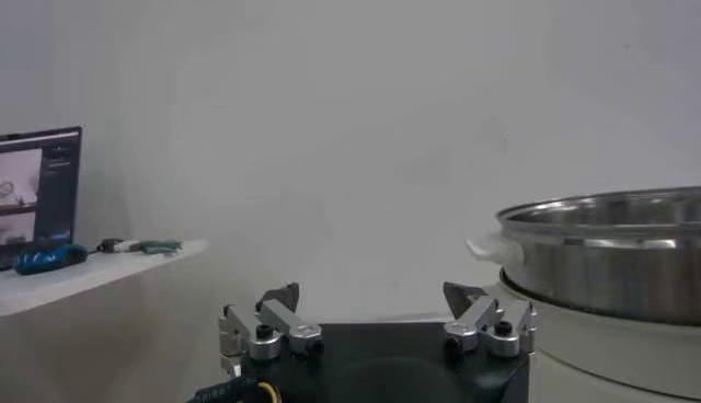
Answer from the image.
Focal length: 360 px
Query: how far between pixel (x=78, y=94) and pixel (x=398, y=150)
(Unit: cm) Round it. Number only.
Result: 73
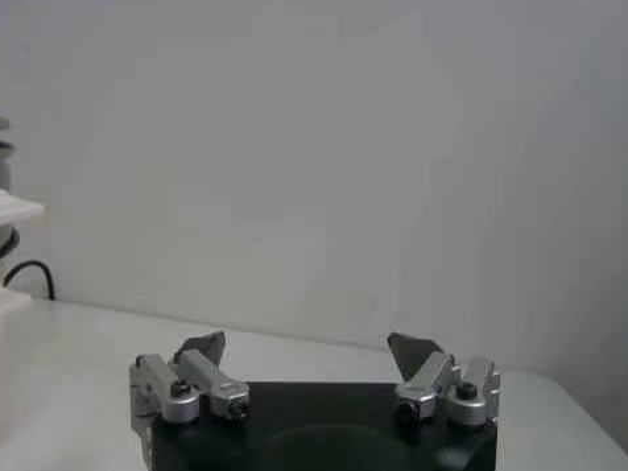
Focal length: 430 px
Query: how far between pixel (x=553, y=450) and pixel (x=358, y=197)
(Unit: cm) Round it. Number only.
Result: 32
